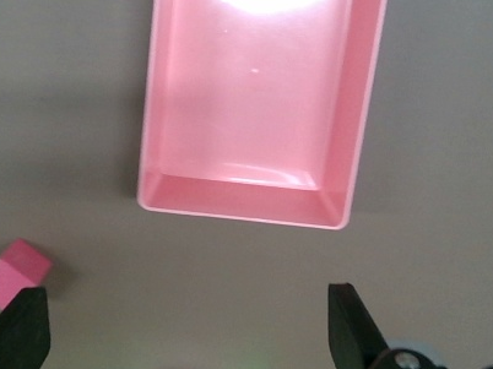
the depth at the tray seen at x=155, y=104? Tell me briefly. The z-distance from the camera to the tray seen at x=155, y=104 is 57.6cm.
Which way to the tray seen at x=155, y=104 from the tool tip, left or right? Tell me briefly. With the gripper as reference, the tray seen at x=155, y=104 sits to the left.
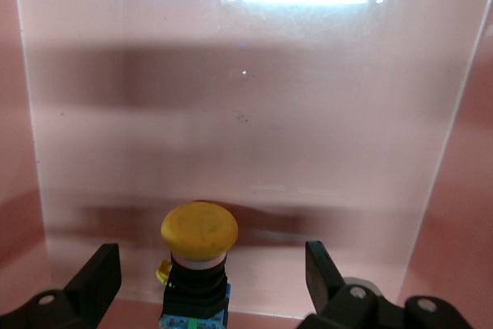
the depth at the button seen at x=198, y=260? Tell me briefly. The z-distance from the camera to the button seen at x=198, y=260 is 15.4cm.
